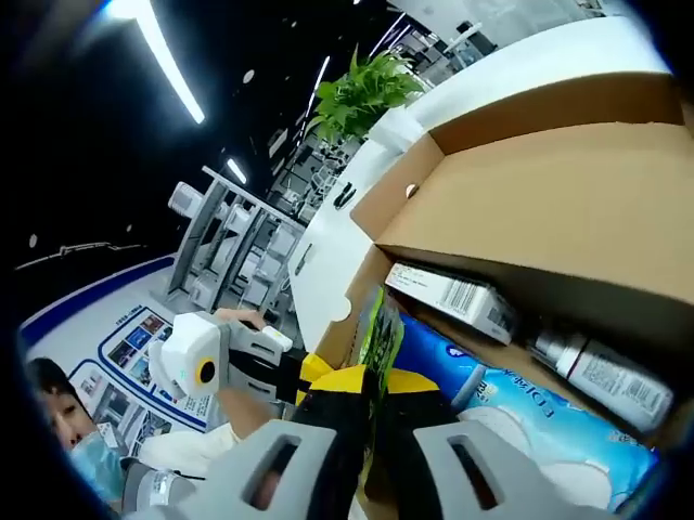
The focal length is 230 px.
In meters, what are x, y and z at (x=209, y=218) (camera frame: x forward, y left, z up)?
(2.108, 1.772, 0.518)

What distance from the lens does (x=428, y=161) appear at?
9.68 inches

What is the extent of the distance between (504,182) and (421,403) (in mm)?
149

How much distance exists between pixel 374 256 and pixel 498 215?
133 mm

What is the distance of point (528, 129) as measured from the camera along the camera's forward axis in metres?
0.138

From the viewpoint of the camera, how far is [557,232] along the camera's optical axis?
0.252ft

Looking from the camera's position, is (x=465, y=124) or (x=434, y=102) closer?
(x=465, y=124)

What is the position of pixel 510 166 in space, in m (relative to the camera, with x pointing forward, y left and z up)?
(0.139, -0.112, 0.076)

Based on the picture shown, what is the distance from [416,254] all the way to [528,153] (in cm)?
12.6

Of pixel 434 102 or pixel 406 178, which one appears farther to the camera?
pixel 434 102

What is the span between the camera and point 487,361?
15.7 cm

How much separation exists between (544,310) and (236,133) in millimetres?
4341

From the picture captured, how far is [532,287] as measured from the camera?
92mm

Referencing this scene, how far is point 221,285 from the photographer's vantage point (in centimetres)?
198.6

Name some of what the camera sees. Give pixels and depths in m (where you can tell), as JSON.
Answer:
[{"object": "barcode", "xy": [450, 293], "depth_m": 0.147}, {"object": "grey spray can", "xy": [591, 368]}]

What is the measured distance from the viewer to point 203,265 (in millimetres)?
2806

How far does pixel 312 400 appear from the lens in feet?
0.245

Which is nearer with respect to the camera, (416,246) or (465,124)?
(416,246)
